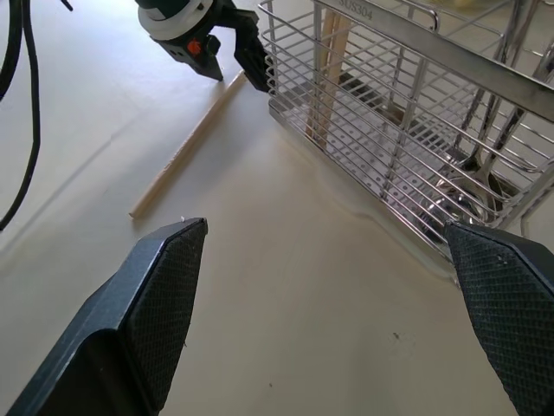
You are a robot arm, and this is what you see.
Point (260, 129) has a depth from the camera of 33 centimetres.
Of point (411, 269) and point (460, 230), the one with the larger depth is point (411, 269).
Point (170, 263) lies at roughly 7 centimetres from the camera.
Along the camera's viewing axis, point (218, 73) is 36 centimetres out.
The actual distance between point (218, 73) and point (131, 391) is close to 35 centimetres.
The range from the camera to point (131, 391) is 6 centimetres.
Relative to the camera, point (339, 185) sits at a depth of 28 centimetres.
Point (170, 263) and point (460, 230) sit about 8 centimetres from each other.
